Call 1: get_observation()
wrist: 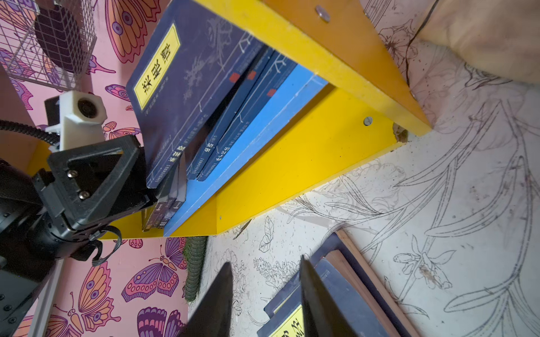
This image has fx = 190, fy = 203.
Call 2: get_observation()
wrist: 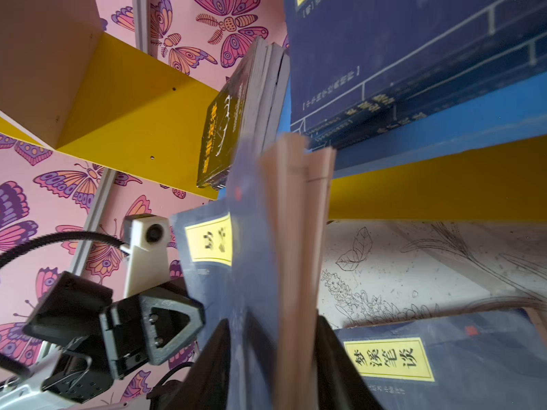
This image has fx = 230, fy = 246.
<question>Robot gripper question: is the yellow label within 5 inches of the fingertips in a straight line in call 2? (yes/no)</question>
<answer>No.</answer>
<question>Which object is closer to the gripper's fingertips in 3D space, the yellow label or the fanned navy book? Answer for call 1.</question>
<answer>The fanned navy book.</answer>
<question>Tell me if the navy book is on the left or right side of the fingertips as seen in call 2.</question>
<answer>Right.</answer>
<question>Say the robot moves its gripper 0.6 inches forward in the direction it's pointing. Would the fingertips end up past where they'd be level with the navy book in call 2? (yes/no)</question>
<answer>No.</answer>
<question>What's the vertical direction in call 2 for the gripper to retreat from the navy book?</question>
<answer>Up.</answer>
